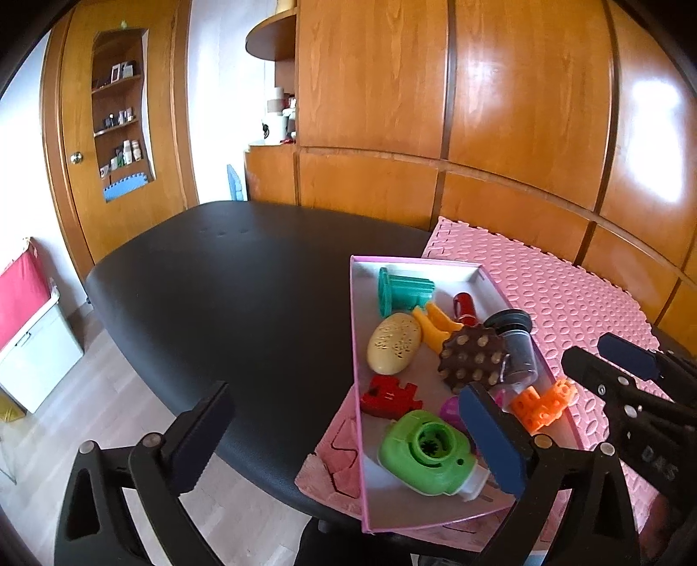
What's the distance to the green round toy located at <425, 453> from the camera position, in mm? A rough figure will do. About 149 mm.
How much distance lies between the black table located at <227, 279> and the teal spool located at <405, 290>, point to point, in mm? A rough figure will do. About 295 mm.
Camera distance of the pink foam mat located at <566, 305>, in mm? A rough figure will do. About 339 mm.
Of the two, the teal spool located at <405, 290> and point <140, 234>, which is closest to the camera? The teal spool located at <405, 290>.
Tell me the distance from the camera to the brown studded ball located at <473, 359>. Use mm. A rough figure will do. About 197 mm.
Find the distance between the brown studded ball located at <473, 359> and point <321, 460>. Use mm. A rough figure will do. About 142 mm.
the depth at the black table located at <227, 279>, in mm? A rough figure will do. About 414 mm.
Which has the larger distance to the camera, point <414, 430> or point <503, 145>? Point <503, 145>.
